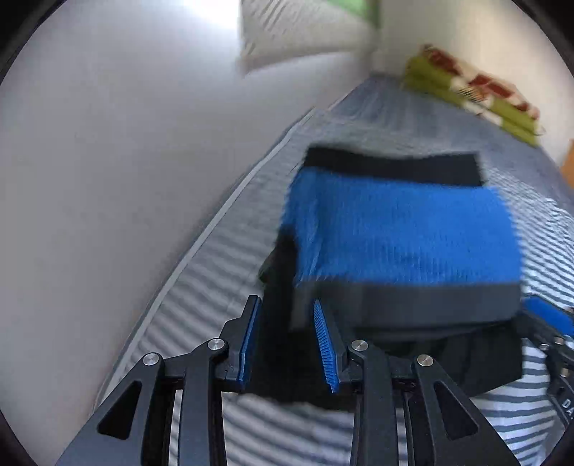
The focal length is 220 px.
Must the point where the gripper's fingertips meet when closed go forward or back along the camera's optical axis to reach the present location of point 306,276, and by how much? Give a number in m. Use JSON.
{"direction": "forward", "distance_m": 0.023}

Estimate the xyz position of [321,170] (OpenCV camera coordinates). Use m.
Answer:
(0.033, -0.073, 0.210)

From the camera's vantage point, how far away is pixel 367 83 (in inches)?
33.35

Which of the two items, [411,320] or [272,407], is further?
[272,407]

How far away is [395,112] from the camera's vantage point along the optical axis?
591mm

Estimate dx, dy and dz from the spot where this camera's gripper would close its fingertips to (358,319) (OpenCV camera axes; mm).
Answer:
(46, 15, 3)

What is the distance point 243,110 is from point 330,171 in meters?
0.17

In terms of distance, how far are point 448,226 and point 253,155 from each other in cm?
32.3

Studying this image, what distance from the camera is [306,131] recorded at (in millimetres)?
489

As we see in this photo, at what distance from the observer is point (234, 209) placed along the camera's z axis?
1.155 ft

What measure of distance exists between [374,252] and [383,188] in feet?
0.22

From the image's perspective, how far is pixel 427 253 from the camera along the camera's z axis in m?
0.15

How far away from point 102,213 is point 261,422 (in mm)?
254

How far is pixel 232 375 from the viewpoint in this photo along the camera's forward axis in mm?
61

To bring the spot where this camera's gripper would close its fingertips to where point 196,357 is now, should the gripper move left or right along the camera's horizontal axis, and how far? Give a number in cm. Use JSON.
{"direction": "left", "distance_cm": 3.2}

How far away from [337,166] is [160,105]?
18.3cm

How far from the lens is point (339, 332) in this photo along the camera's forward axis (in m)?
0.08

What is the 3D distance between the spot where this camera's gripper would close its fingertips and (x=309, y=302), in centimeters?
2.0

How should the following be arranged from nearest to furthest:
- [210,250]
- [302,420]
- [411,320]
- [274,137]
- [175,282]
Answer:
1. [411,320]
2. [302,420]
3. [175,282]
4. [210,250]
5. [274,137]

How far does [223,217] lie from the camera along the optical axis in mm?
342

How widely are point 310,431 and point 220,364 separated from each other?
0.590 feet

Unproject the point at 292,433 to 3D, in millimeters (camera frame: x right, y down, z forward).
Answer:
(4, 191, 161)

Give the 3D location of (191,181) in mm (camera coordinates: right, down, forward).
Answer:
(-122, -78, 251)

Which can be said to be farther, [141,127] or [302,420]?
[302,420]

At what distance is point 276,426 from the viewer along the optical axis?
0.17 metres

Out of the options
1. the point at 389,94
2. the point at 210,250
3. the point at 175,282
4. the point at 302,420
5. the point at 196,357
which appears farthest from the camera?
the point at 389,94

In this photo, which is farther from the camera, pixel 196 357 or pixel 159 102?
pixel 159 102
